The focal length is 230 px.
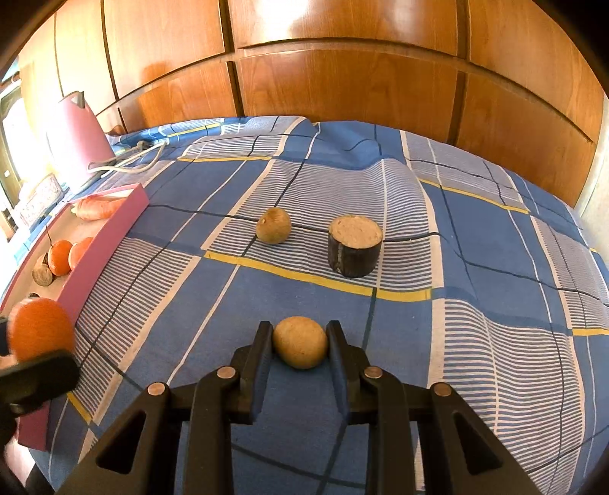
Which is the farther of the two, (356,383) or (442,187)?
(442,187)

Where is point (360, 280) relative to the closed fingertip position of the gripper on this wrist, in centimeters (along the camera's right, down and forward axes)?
(3.8, -2.7, 1.9)

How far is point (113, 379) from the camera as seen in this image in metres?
0.101

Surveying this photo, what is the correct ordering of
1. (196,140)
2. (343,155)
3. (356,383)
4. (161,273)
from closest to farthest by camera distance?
(356,383)
(161,273)
(343,155)
(196,140)

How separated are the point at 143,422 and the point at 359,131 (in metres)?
0.363

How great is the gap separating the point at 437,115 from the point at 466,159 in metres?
0.100

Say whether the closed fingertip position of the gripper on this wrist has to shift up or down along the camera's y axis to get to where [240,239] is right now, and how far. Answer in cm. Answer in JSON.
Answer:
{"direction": "up", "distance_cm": 5.7}

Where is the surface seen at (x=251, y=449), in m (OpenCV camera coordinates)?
(-0.022, 0.085, 0.083)

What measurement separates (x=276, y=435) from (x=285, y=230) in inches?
5.08

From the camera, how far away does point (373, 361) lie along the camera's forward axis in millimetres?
111

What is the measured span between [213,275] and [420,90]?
39.0 centimetres

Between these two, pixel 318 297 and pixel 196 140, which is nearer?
pixel 318 297

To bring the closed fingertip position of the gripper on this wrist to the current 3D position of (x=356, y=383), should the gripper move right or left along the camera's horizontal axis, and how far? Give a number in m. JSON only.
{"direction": "right", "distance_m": 0.019}

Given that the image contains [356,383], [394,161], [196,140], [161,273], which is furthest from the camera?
[196,140]

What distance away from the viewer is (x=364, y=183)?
22.0 cm

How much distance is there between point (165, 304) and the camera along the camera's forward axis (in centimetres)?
14.1

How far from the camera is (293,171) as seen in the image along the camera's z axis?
0.804 ft

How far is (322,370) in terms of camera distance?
11.0 cm

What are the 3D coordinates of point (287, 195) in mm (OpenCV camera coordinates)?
(-11, -67, 214)

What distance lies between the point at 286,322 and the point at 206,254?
0.096 m

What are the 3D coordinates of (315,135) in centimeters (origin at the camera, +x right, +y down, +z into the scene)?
(2.1, -17.2, 27.5)

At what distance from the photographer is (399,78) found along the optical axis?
0.828 ft

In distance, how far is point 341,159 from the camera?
0.832 ft

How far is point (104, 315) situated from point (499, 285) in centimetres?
30.9

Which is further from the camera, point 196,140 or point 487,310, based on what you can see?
point 196,140

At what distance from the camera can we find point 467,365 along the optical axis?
92mm

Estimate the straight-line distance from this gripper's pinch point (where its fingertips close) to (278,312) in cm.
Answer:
1.8
